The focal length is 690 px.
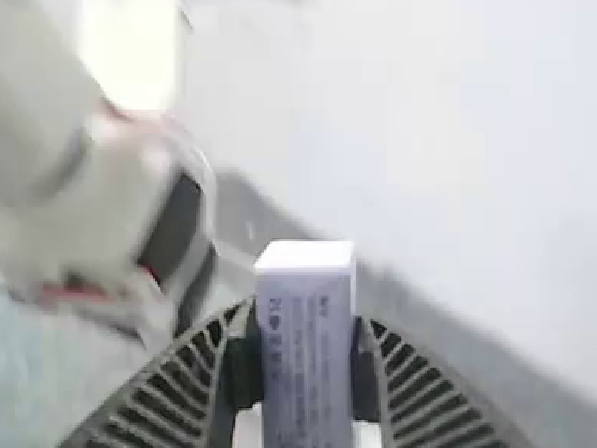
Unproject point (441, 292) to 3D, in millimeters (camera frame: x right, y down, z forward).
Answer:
(122, 59, 588)

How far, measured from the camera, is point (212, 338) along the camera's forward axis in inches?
4.80

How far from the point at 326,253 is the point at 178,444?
0.042 meters

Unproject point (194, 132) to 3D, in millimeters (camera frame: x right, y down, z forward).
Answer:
(-120, -106, 808)

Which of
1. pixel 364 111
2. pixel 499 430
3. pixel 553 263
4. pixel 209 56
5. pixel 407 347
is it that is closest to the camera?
pixel 499 430

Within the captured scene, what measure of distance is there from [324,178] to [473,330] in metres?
0.201

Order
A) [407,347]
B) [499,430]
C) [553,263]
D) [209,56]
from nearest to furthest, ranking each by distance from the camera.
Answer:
[499,430] → [407,347] → [553,263] → [209,56]

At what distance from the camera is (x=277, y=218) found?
0.701 metres

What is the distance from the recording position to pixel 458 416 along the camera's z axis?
96 mm

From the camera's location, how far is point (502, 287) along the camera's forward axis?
53.7cm

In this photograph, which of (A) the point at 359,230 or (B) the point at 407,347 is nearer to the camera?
(B) the point at 407,347

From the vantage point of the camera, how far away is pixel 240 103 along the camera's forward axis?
28.49 inches

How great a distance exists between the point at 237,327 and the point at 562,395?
0.445 metres

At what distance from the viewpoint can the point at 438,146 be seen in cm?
54.1

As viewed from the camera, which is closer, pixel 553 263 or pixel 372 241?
pixel 553 263

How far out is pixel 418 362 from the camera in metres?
0.111

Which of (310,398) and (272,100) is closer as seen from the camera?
(310,398)

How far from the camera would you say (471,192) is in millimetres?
531

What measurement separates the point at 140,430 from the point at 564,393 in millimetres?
471

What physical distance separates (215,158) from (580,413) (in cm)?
47.1

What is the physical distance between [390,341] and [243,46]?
1.999 feet

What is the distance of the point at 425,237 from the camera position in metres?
0.583

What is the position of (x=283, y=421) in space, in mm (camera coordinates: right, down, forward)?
(-3, 35, 125)
